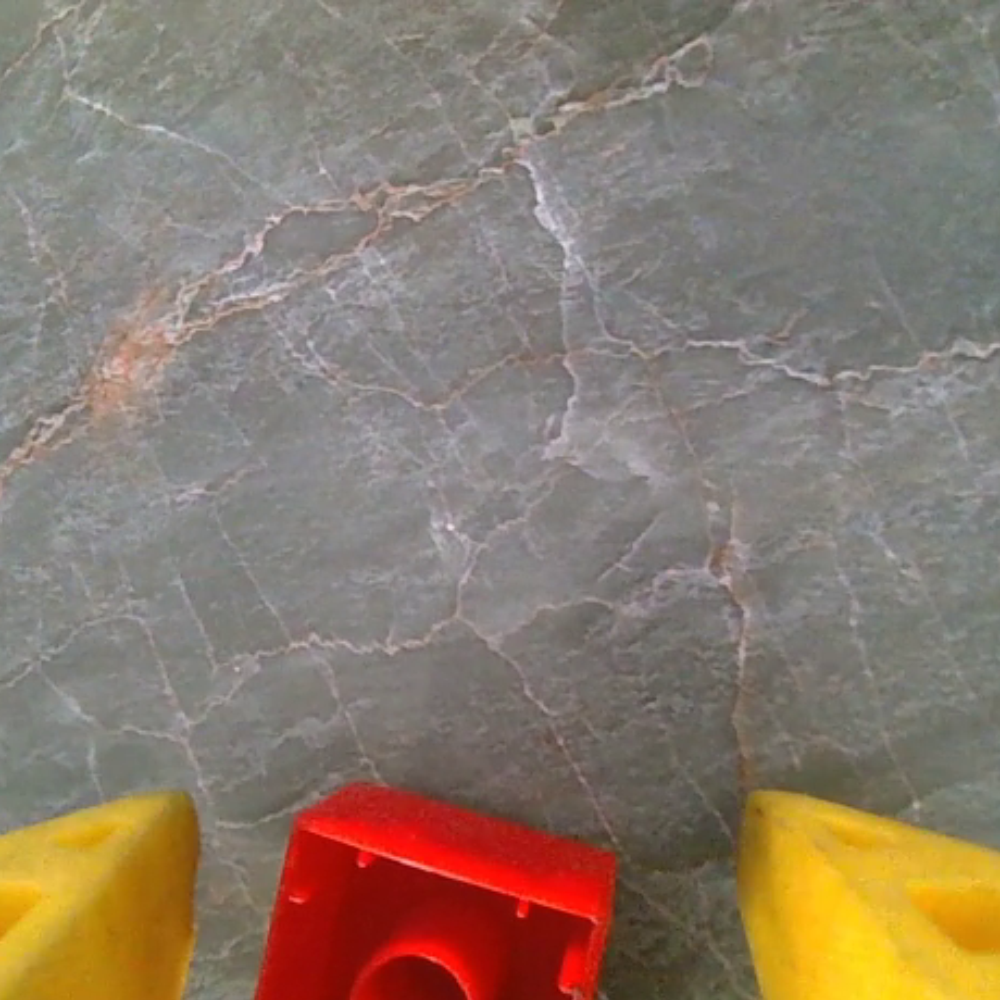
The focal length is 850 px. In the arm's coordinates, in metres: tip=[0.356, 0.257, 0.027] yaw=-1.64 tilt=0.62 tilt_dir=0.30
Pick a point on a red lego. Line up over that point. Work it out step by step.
Red lego: at (431, 922)
Going straight down, the gripper lands at: (471, 834)
Gap right in the image ≈ -0.002 m
Gap up in the image ≈ -0.006 m
Image right, in the arm's axes = (cos(yaw), sin(yaw)) = (cos(-1.64), sin(-1.64)) = (-0.069, -0.998)
Image up, in the arm's axes = (-sin(yaw), cos(yaw)) = (0.998, -0.069)
Move = gap right · image right + gap up · image up = -0.002 · (-0.069, -0.998) + (-0.006) · (0.998, -0.069) = (-0.006, 0.002) m
Goal = tip + move = (0.356, 0.257) + (-0.006, 0.002) = (0.350, 0.259) m
Distance to move = √((-0.006)² + 0.002²) = 0.006 m
Lined up to begin with (within 0.02 m)? 0.006 < 0.02, so yes
